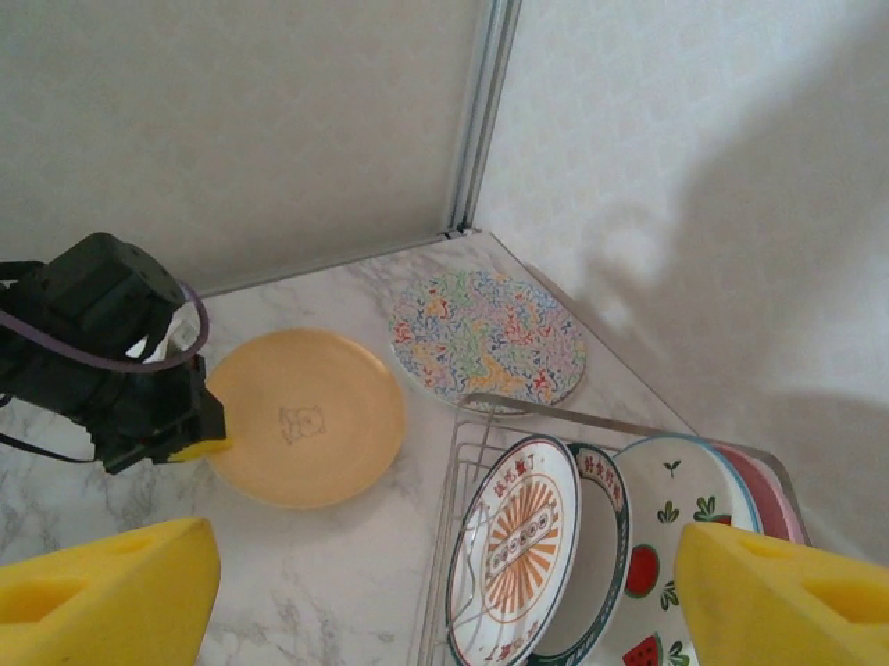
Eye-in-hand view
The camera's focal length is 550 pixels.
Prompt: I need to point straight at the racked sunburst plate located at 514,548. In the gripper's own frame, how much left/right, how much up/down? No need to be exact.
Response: right 5 cm and down 25 cm

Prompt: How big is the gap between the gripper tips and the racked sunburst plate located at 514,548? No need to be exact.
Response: 35 cm

